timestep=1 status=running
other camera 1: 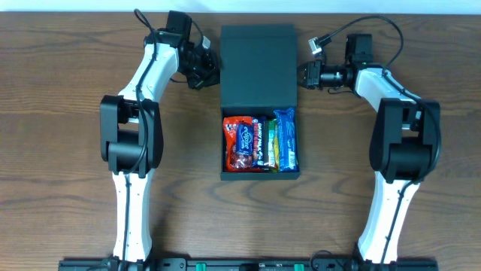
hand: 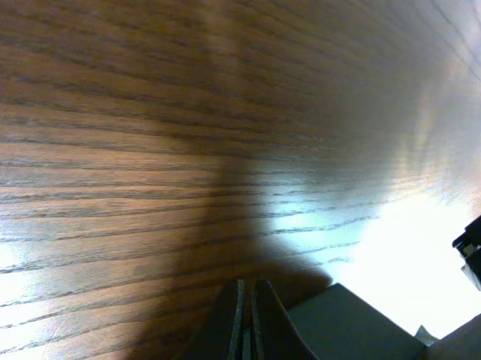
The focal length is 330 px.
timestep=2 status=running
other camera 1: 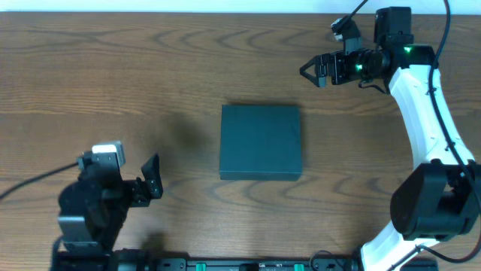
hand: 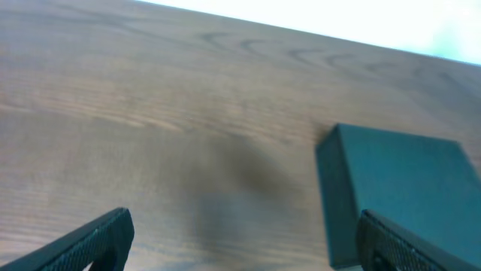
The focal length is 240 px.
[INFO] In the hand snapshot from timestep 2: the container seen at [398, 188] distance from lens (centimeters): 30.1
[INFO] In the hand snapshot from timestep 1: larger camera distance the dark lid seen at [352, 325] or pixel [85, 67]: dark lid seen at [352, 325]
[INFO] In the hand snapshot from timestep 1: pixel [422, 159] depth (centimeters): 31.0
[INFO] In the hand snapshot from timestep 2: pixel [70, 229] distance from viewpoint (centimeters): 28.5
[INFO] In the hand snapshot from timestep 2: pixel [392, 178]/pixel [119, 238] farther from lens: pixel [392, 178]
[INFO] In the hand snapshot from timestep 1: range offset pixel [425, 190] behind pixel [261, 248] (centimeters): 17.0
